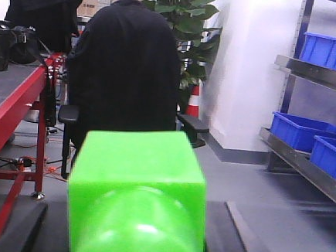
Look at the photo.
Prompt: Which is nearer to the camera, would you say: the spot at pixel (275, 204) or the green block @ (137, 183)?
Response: The green block @ (137, 183)

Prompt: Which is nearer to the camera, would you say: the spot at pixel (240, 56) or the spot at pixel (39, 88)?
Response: The spot at pixel (39, 88)

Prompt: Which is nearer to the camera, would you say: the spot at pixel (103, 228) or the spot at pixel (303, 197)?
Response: The spot at pixel (103, 228)

